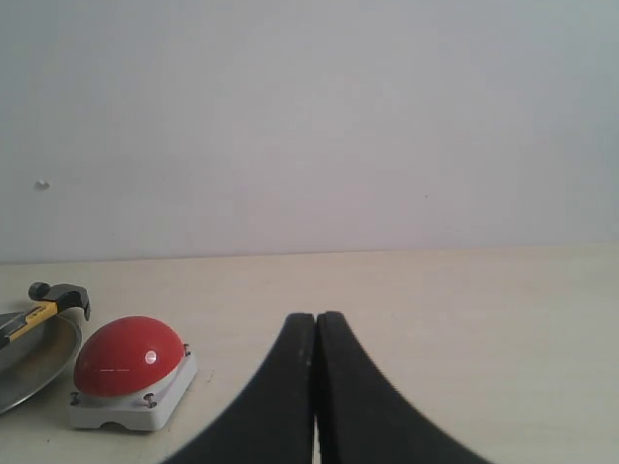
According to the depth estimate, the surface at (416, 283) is 24 inches from the camera.
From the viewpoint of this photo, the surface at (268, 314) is 22 inches away.
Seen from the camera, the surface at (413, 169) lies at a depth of 25 inches.
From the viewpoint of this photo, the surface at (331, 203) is 26 inches away.
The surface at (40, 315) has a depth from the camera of 21 inches.
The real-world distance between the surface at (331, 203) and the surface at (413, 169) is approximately 5 inches.
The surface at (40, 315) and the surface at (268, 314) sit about 10 inches from each other.
